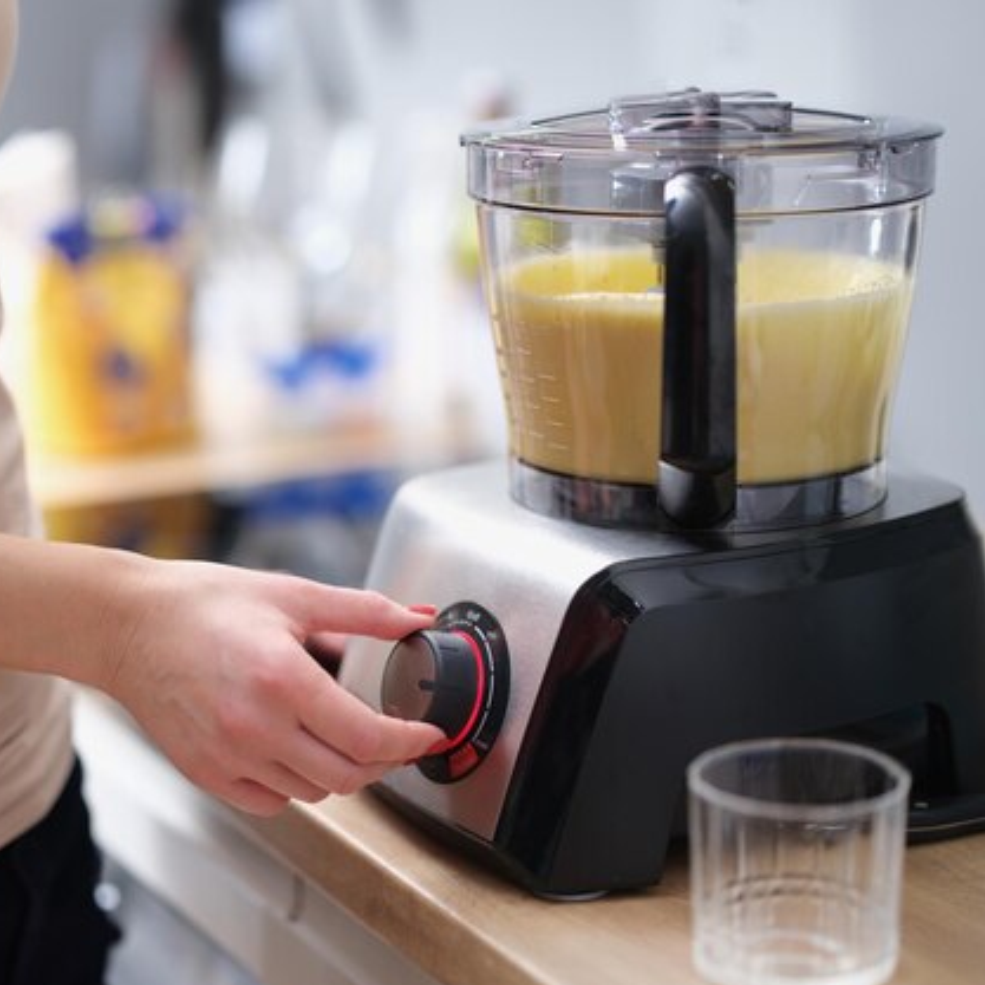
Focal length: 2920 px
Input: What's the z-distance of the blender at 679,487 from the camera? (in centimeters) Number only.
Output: 130.0
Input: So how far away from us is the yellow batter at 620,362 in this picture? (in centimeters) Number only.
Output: 133.8
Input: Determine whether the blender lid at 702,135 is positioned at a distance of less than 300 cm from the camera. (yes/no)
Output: yes
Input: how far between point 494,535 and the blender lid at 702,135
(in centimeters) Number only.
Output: 20.6
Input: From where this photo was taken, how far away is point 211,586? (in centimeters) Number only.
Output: 127.5
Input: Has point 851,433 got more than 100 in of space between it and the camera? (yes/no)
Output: no
